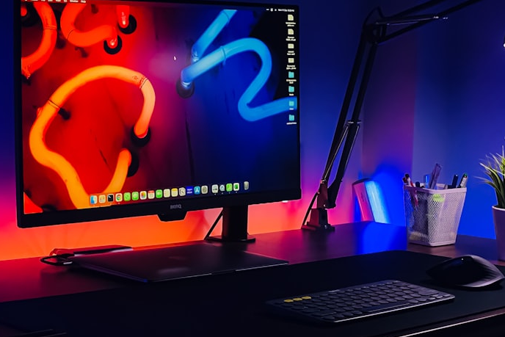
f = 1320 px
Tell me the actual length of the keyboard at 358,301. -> 0.27 metres
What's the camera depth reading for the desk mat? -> 1.89 metres
